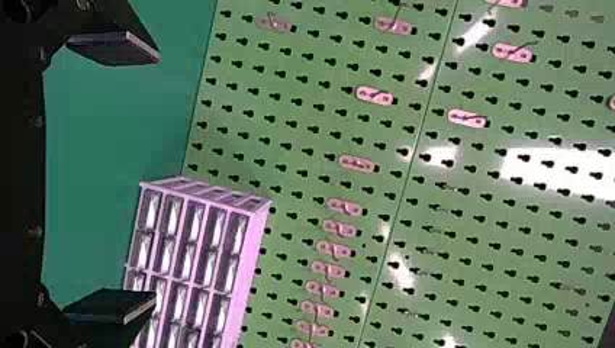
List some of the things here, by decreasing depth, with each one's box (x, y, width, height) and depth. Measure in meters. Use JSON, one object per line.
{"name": "pink pegboard hook", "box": [296, 320, 35, 21], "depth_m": 0.731}
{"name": "pink pegboard hook", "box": [300, 300, 35, 19], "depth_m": 0.725}
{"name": "pink pegboard hook", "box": [306, 280, 35, 17], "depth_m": 0.722}
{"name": "pink pegboard hook", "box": [312, 261, 35, 20], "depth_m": 0.714}
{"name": "pink pegboard hook", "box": [316, 241, 38, 20], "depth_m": 0.708}
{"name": "pink pegboard hook", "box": [322, 219, 36, 19], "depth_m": 0.703}
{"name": "pink pegboard hook", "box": [326, 199, 37, 17], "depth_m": 0.698}
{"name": "pink pegboard hook", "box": [338, 155, 41, 19], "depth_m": 0.687}
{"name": "pink pegboard hook", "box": [255, 12, 37, 21], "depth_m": 0.677}
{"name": "pink pegboard hook", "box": [355, 86, 38, 20], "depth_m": 0.669}
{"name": "green metal pegboard", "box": [184, 0, 431, 348], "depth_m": 0.666}
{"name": "pink pegboard hook", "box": [448, 109, 39, 20], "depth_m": 0.662}
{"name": "pink pegboard hook", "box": [374, 3, 38, 32], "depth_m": 0.654}
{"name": "pink pegboard hook", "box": [492, 42, 46, 22], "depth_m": 0.642}
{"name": "purple drawer organizer", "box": [123, 177, 148, 171], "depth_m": 0.573}

